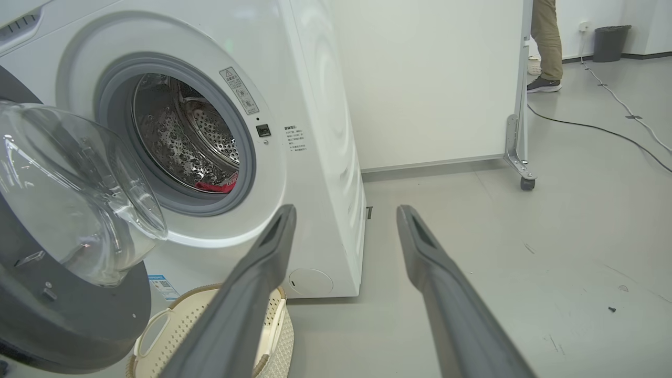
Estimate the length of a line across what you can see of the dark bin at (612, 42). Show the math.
Actual size: about 26.8 cm
Opposite edges: (612, 26), (612, 61)
Size in pixels = 61 - 26 = 35 px
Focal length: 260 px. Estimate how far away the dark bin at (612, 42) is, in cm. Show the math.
Distance = focal length * actual size / size in pixels = 260 * 26.8 / 35 = 199.1 cm
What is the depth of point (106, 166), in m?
0.368
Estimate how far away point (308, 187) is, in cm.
48.3
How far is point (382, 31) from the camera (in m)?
0.817
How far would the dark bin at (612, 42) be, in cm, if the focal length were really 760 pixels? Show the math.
Distance = focal length * actual size / size in pixels = 760 * 26.8 / 35 = 581.9 cm
